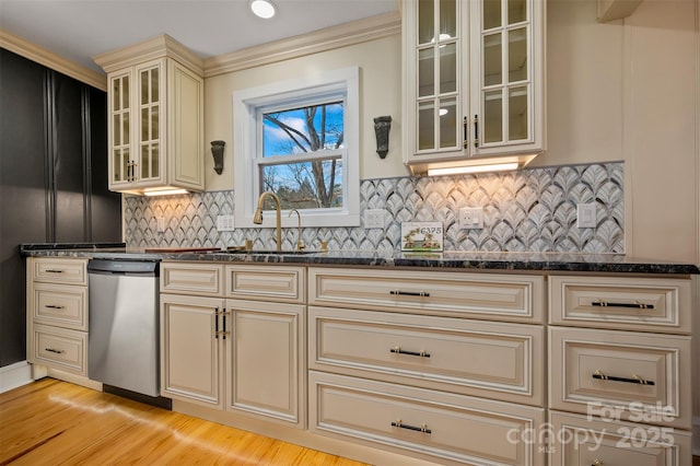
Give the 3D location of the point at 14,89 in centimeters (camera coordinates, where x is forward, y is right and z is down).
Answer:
(226, -239, -103)

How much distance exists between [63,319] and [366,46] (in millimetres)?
2722

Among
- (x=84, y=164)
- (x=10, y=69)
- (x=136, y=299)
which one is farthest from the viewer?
(x=84, y=164)

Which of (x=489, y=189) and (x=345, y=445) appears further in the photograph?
(x=489, y=189)

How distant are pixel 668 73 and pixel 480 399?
71.5 inches

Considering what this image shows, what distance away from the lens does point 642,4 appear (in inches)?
62.1

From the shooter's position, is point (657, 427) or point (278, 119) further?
point (278, 119)

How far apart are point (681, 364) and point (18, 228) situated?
369 cm

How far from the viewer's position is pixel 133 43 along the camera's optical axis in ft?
7.54

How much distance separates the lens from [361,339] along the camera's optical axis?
1.37 meters

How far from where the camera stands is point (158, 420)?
178 cm

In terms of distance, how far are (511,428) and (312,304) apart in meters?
0.91

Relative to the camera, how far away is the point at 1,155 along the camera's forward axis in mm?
2178

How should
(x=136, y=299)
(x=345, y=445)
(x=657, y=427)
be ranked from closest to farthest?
(x=657, y=427), (x=345, y=445), (x=136, y=299)

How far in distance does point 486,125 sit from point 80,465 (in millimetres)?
2491

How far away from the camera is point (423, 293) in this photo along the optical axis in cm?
127

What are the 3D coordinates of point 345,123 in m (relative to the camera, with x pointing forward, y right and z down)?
(2.20, -0.03, -0.76)

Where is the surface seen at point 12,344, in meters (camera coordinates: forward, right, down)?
(2.23, -2.38, 0.78)

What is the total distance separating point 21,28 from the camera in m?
2.12

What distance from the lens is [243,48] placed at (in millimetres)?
2350

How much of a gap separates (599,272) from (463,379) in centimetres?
61

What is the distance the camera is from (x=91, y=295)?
1.97 meters

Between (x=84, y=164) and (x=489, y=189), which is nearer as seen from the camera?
(x=489, y=189)
